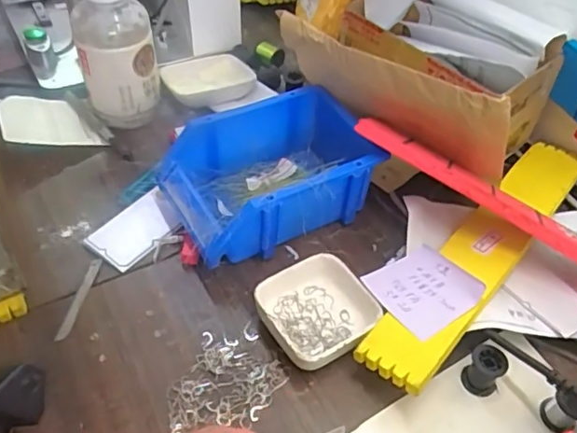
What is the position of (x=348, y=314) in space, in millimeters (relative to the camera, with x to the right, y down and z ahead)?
(50, 82, 464)

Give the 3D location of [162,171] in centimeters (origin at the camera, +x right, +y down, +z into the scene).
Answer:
(-11.5, -4.1, 51.7)

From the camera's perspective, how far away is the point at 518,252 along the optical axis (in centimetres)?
47.6

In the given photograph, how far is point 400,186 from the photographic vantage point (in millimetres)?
568

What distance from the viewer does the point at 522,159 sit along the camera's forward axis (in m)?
0.58

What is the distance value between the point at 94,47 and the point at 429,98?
0.34 metres

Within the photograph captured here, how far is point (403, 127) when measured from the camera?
1.676ft

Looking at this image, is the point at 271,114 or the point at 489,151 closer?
the point at 489,151

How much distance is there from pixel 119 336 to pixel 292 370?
139 millimetres

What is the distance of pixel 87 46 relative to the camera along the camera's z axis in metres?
0.57

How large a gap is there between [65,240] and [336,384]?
0.28m

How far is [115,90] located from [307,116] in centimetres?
20.3

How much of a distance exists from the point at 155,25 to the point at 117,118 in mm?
169

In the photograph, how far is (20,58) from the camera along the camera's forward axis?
734mm

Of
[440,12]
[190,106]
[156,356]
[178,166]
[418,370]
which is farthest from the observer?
[190,106]

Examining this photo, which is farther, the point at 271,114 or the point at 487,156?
the point at 271,114

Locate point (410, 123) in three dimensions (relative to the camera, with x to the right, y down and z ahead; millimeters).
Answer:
(111, -84, 500)

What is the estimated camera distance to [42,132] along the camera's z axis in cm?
59.4

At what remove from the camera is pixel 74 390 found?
1.377ft

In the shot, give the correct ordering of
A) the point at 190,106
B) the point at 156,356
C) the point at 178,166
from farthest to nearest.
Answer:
the point at 190,106
the point at 178,166
the point at 156,356

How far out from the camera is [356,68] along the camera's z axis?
0.47 m

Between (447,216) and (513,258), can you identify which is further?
(447,216)

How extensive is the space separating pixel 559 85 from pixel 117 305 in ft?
1.50
